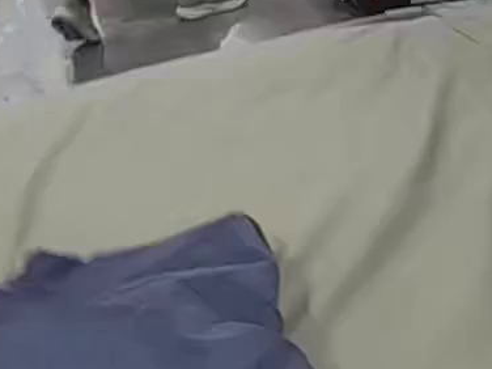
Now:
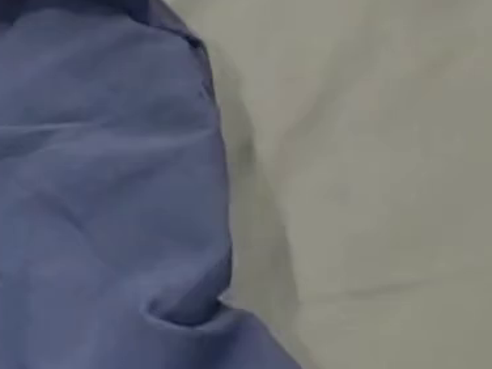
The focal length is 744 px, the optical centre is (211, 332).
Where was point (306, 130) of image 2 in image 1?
out of view
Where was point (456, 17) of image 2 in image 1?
out of view
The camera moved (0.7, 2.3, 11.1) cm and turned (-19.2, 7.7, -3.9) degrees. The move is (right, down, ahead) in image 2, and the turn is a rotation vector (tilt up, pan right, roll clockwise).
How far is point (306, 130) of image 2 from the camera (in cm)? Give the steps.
Same point in image 1: out of view, so can't triangulate
Depth ≈ 26.4 cm
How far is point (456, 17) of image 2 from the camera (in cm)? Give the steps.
Same point in image 1: out of view, so can't triangulate
Depth ≈ 29.8 cm
